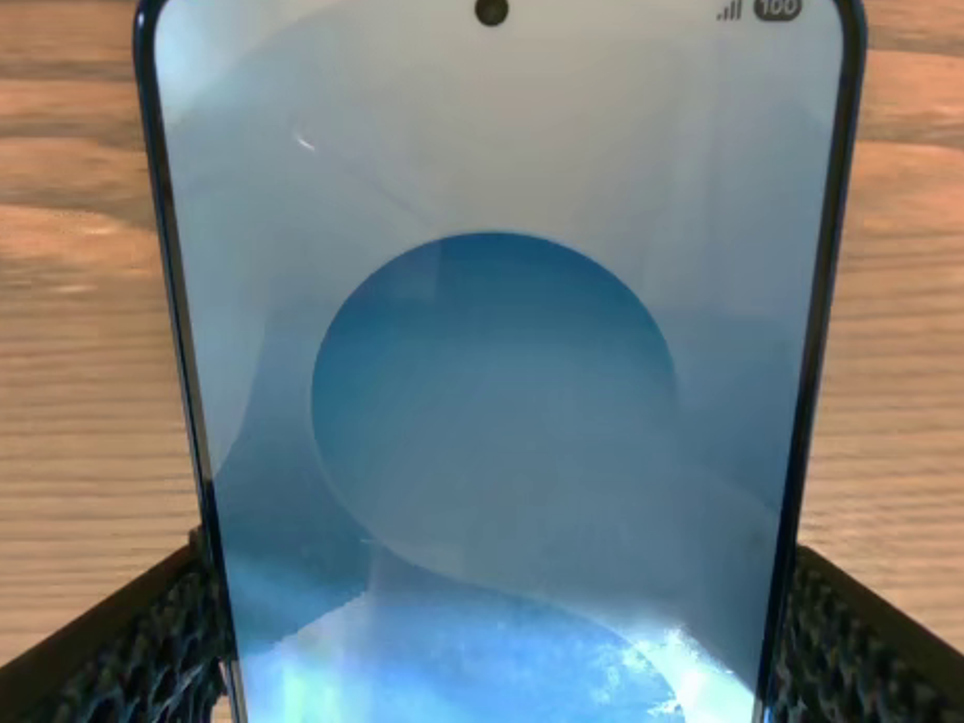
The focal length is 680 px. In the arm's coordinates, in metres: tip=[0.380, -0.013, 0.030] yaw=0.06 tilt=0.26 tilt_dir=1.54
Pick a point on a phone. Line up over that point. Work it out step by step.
Phone: at (500, 171)
Spot straight below the gripper: (496, 588)
Error right in the picture: about 0.000 m
Error up in the picture: about 0.056 m
Picture right, in the arm's axes = (cos(yaw), sin(yaw)) = (cos(0.06), sin(0.06)) = (0.998, 0.060)
Picture up, in the arm's axes = (-sin(yaw), cos(yaw)) = (-0.060, 0.998)
Move = error right * picture right + error up * picture up = 0.000 * (0.998, 0.060) + 0.056 * (-0.060, 0.998) = (-0.003, 0.056) m
New position = tip + move = (0.380, -0.013) + (-0.003, 0.056) = (0.377, 0.043) m
Length of the move = sqrt((-0.003)^2 + 0.056^2) = 0.056 m
Already lined up (within 0.02 m)? 0.056 >= 0.02, so no
